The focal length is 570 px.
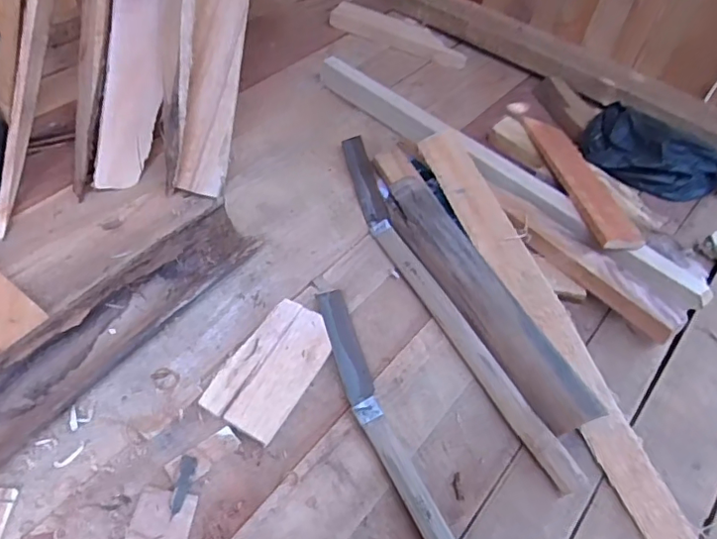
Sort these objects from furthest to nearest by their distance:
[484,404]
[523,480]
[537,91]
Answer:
[537,91] > [484,404] > [523,480]

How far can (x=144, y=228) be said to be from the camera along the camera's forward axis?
0.85 m

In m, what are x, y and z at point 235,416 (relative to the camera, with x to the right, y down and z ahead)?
(-0.141, 0.168, 0.651)

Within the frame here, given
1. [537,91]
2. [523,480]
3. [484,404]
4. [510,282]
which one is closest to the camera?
[523,480]

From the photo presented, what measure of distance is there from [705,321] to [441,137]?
18.63 inches

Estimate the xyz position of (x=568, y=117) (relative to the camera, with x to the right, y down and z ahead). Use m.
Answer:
(0.401, -0.290, 1.087)

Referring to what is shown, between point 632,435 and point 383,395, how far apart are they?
294 millimetres

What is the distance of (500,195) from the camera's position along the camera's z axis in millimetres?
895

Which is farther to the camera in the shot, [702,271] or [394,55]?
[394,55]

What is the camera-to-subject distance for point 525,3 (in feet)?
4.04

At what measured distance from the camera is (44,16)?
2.530 feet

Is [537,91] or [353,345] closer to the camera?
[353,345]

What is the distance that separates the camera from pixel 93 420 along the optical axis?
646mm

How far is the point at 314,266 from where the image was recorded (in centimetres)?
81.4

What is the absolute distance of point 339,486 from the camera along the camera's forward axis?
62.4 cm

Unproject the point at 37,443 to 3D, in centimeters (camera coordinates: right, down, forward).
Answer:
(-35.0, 18.9, 62.2)

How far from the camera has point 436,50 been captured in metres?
1.22

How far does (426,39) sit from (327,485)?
38.72 inches

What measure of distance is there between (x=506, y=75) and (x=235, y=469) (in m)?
0.94

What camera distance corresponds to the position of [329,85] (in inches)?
43.64

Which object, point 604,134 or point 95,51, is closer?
point 95,51

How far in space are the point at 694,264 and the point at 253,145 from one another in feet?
2.39

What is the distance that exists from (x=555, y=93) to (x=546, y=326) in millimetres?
592
